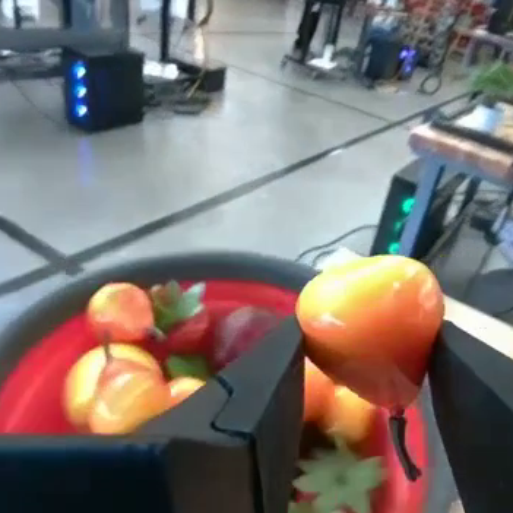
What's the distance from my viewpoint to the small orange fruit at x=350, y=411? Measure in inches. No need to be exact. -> 9
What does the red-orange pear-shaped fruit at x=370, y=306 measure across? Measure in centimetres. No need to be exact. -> 3
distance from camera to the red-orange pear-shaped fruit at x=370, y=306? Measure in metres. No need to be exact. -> 0.09
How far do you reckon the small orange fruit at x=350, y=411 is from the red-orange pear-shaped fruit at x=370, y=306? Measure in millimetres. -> 149
